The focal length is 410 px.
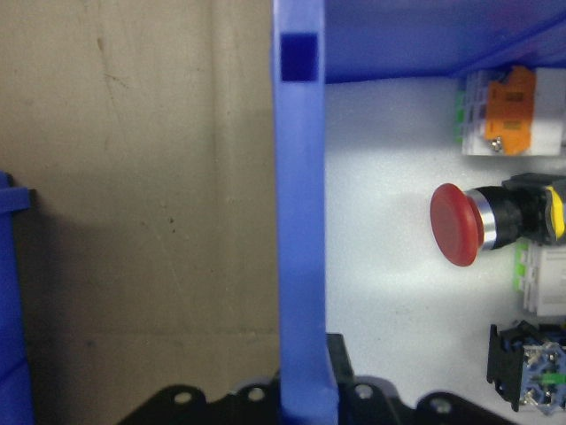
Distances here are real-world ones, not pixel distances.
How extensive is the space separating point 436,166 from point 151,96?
0.17 metres

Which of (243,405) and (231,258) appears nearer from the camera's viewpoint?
(243,405)

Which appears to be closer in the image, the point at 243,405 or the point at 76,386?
the point at 243,405

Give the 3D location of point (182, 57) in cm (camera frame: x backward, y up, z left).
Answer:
(-24.3, 9.2, 6.0)

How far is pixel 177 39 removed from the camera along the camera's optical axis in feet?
0.79

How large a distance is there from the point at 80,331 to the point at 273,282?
130 mm

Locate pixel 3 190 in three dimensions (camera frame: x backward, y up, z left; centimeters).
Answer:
(-22.6, 1.2, 15.4)

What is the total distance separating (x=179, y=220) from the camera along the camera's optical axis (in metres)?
0.26

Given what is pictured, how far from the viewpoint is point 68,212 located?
10.11 inches

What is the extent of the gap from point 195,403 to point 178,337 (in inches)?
6.66

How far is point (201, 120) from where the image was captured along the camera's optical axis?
0.25m

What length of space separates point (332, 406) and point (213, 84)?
0.20 meters

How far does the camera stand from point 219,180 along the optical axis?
0.25m

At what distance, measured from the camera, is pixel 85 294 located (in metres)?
0.26

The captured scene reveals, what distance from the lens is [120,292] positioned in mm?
264

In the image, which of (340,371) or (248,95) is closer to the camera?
(340,371)

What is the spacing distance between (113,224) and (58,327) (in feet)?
0.26

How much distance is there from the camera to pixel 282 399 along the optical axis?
0.330 feet

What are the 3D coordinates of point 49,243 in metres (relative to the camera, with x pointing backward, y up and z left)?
(-0.260, -0.019, 0.148)

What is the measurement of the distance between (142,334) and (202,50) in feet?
0.60

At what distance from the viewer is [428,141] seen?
23.3cm
